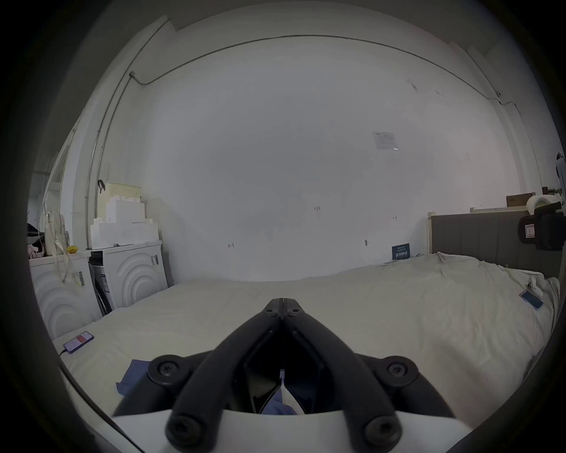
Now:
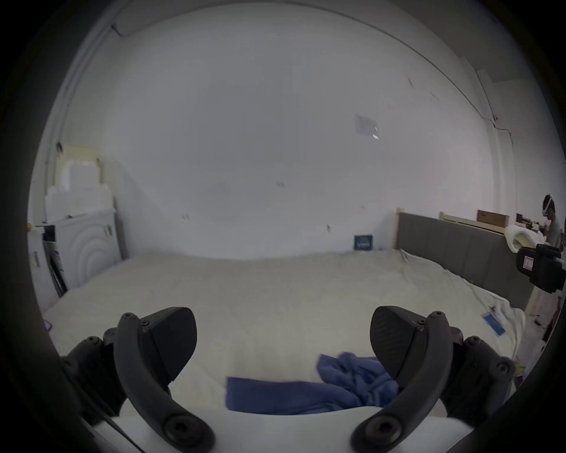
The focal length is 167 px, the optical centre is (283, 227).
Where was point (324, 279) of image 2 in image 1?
[367, 288]
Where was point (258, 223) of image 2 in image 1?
[299, 245]
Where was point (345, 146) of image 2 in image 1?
[369, 162]
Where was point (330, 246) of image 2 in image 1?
[370, 260]
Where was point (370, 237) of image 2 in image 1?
[406, 246]
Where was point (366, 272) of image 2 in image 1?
[406, 277]
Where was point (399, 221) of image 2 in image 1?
[432, 225]
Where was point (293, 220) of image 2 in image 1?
[332, 239]
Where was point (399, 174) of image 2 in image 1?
[423, 179]
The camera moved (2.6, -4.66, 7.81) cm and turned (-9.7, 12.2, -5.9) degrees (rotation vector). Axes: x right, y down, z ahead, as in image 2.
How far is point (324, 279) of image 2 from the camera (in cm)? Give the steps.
Match in image 1: (367, 288)
Lens distortion: too large to triangulate
Depth ≈ 77.2 cm
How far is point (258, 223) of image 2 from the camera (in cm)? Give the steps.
Match in image 1: (299, 245)
Lens distortion: small
Without the rotation = (299, 245) rotated by (9.7, -12.2, 5.9) degrees = (263, 216)
Parallax in y = 216 − 223 = -7 px, too small to triangulate
Depth ≈ 108.1 cm
